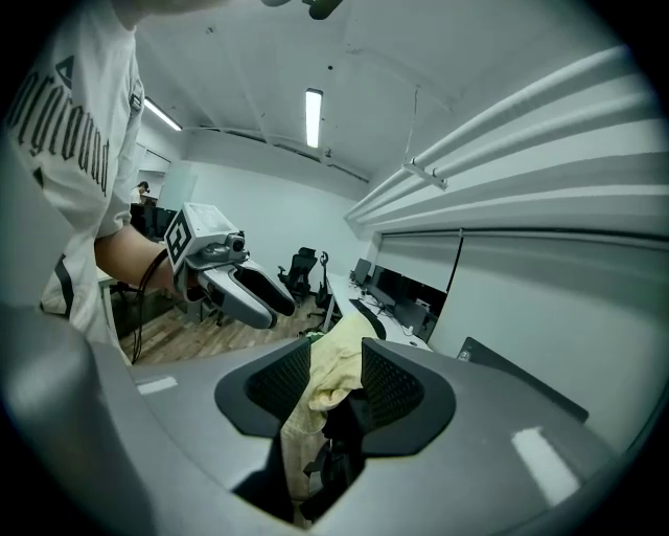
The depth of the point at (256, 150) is 2.98 m.
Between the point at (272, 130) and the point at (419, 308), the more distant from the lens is the point at (272, 130).
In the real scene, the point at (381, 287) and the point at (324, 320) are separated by 1.26 m, point to point.
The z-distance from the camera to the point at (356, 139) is 2.36 m.
